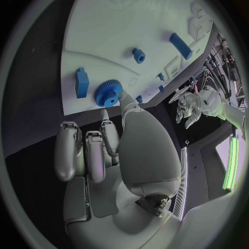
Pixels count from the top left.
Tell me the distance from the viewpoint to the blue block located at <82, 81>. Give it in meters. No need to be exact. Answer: roughly 0.06 meters
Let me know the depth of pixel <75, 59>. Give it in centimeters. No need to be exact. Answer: roughly 6 centimeters
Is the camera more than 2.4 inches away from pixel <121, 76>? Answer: yep
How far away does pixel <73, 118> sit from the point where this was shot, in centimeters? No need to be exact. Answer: roughly 16 centimeters
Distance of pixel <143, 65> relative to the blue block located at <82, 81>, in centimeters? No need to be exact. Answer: roughly 11 centimeters
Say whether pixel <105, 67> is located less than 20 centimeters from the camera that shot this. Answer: yep
